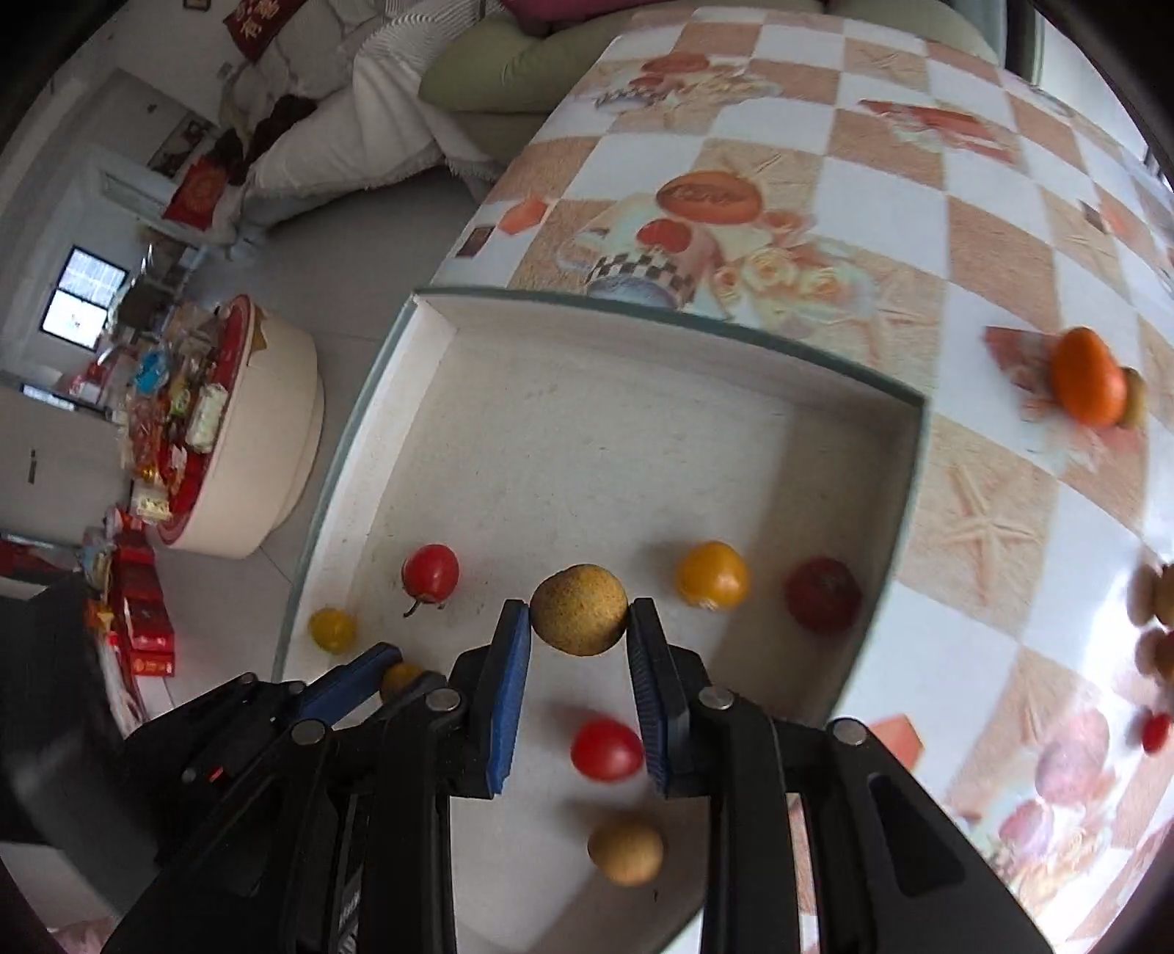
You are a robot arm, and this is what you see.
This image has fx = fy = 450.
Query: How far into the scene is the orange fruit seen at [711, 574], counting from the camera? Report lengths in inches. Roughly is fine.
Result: 5 inches.
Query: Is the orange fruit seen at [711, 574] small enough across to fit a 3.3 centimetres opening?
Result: yes
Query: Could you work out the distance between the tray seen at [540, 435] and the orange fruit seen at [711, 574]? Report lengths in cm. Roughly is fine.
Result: Roughly 9 centimetres in a straight line.
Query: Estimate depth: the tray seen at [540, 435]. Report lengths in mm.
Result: Looks like 179 millimetres.
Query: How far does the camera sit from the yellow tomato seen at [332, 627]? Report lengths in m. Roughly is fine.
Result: I'd say 0.19 metres.
